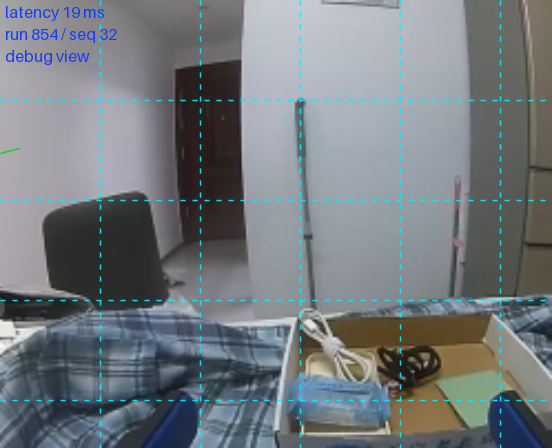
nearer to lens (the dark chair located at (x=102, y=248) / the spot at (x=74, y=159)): dark chair located at (x=102, y=248)
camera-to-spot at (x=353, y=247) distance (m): 1.44
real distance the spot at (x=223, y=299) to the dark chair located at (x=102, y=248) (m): 1.71
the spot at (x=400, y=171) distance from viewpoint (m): 1.37
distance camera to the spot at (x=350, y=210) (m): 1.42
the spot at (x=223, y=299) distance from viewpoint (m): 2.56
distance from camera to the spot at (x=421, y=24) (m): 1.25
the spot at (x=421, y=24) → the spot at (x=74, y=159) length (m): 2.15
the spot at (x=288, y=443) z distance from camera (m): 0.21
